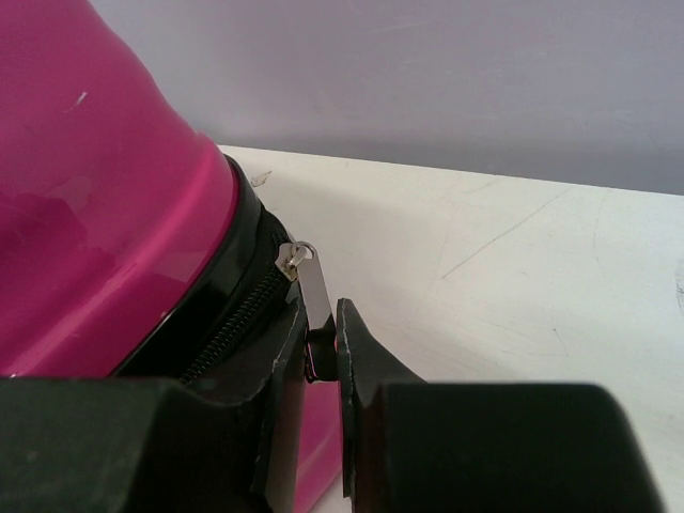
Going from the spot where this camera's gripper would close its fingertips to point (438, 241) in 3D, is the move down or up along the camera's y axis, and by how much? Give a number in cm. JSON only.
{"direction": "up", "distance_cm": 3.1}

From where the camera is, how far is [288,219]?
37.6cm

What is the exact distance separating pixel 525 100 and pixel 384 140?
0.143 m

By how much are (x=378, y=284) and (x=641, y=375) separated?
15.0cm

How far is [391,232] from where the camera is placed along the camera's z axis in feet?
1.015

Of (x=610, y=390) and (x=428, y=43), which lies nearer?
(x=610, y=390)

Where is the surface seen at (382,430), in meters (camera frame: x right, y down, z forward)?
(0.004, 0.016, 0.041)

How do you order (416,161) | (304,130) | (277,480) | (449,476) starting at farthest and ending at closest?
(304,130) → (416,161) → (277,480) → (449,476)

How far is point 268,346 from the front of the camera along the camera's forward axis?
0.327 ft

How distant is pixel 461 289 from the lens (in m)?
0.250

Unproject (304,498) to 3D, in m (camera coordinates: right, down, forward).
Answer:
(-0.018, 0.109, 0.191)

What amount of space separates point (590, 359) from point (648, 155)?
13.6cm

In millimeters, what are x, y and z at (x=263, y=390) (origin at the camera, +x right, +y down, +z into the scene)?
(-13, 22, 71)

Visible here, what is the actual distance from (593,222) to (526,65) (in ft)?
0.334

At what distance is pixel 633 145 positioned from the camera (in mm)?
245

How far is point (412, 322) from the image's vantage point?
250mm

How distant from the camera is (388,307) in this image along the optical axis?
0.264m

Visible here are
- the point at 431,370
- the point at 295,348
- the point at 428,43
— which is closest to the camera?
the point at 295,348

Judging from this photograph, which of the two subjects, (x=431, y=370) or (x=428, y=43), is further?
(x=428, y=43)

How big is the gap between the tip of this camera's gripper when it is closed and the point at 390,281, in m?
0.134

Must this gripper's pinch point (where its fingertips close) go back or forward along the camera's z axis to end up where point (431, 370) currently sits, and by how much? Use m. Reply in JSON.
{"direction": "forward", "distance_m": 0.074}

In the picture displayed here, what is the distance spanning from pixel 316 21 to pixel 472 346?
0.268m

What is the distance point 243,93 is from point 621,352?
0.434m

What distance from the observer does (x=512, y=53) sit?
0.248 metres

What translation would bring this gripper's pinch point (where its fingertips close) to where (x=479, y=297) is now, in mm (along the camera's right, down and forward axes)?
(85, 3, 92)

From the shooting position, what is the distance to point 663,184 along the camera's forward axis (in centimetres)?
25.0

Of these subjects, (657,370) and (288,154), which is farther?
(288,154)
